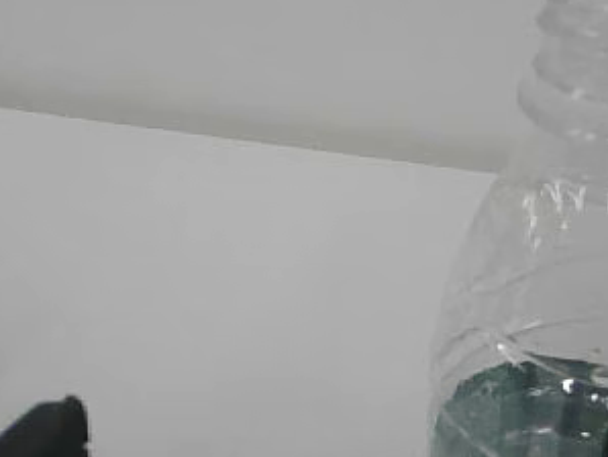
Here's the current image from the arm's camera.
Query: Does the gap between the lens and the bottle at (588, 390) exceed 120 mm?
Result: Yes
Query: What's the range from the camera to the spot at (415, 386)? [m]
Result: About 0.341 m
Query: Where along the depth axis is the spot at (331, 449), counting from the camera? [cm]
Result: About 31.8 cm
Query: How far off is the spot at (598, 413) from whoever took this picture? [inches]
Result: About 6.4 in
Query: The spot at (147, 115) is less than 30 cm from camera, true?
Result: No
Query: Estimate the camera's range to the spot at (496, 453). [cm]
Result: About 17.1 cm
